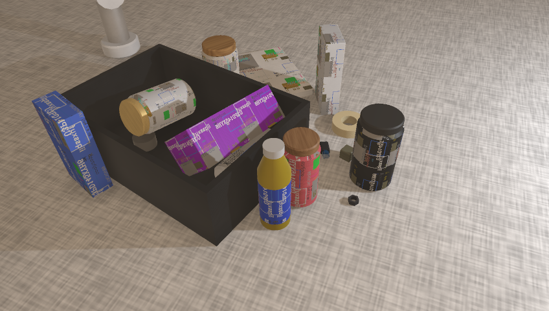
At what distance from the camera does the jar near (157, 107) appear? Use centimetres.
74.0 cm
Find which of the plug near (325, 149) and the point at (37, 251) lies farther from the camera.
the plug near (325, 149)
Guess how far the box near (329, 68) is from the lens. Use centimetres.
77.9 cm
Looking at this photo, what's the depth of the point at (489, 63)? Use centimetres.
100.3 cm
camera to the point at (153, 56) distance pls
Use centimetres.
84.1 cm
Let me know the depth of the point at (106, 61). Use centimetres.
104.4 cm
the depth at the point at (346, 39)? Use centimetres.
111.2 cm
